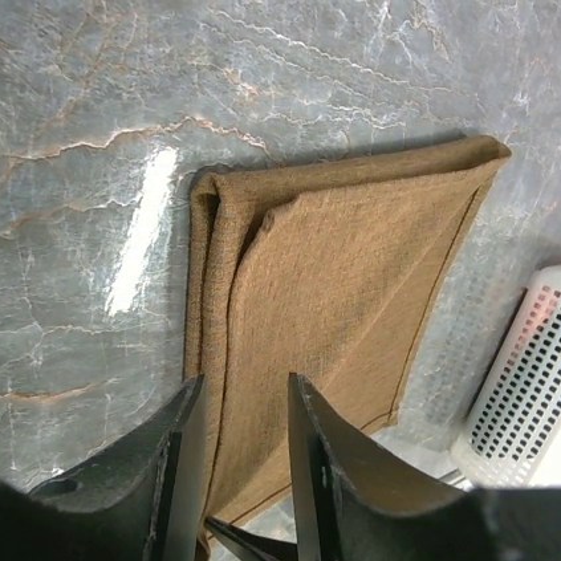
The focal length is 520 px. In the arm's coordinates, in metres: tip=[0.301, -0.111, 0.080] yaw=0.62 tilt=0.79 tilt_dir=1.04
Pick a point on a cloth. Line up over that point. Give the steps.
Cloth: at (321, 259)
Where the gripper would land: (112, 291)
Gap right in the picture: about 0.106 m
Gap up in the picture: about -0.019 m, after correcting for the viewing angle (in raw pixels, the point is above the landing spot)
Picture right, in the arm's axes = (cos(yaw), sin(yaw)) = (cos(0.62), sin(0.62)) = (0.814, 0.581)
Picture up, in the arm's axes = (-sin(yaw), cos(yaw)) = (-0.581, 0.814)
Move = gap right * picture right + gap up * picture up = 0.106 * (0.814, 0.581) + (-0.019) * (-0.581, 0.814) = (0.097, 0.046) m
Goal = tip + move = (0.301, -0.111) + (0.097, 0.046) = (0.398, -0.065) m
Length of the move = sqrt(0.097^2 + 0.046^2) = 0.107 m
Lined up already (within 0.02 m)? 0.107 >= 0.02, so no
